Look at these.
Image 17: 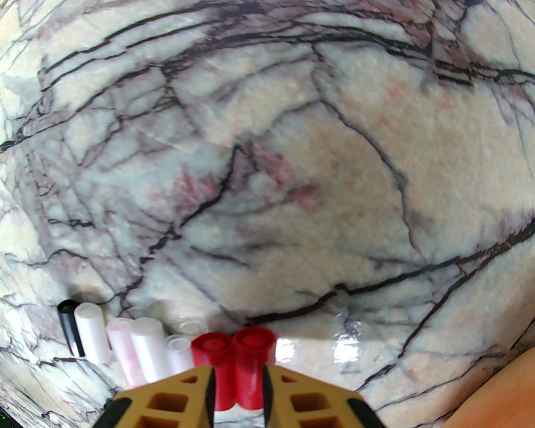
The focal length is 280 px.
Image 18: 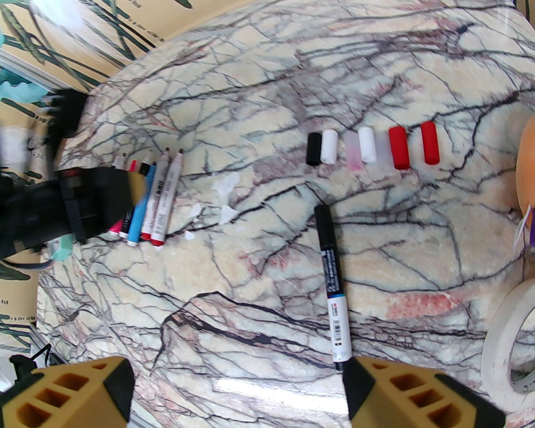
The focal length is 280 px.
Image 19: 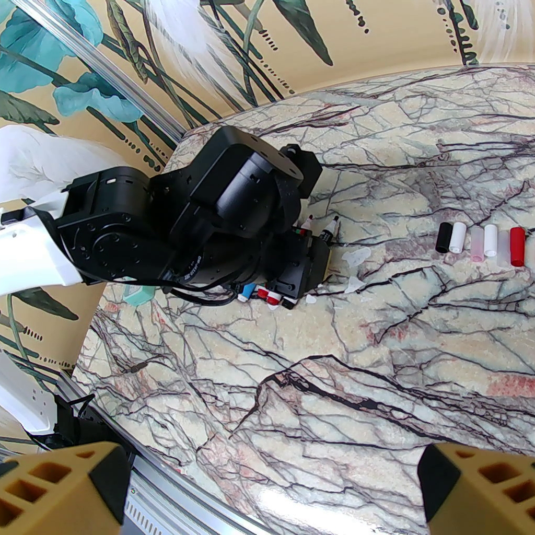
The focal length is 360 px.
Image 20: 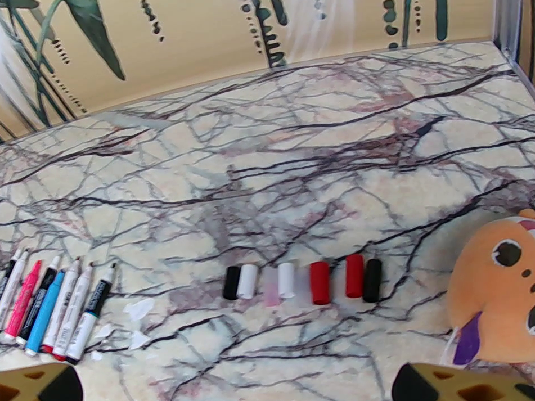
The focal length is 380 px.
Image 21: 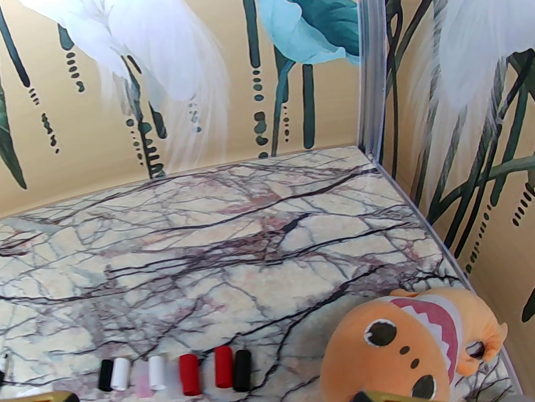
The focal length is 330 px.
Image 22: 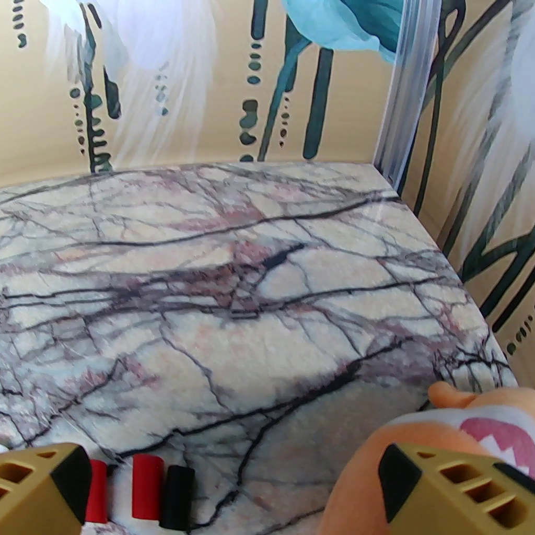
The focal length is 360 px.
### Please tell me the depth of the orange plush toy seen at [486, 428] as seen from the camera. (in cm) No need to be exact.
11

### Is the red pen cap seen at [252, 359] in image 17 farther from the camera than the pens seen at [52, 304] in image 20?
nope

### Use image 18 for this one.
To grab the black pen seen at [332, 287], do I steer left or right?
right

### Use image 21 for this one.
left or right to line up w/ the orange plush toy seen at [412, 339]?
right

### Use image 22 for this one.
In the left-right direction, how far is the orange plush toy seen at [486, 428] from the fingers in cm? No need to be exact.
right: 10

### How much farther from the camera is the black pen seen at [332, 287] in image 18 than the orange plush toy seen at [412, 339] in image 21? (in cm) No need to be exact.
4

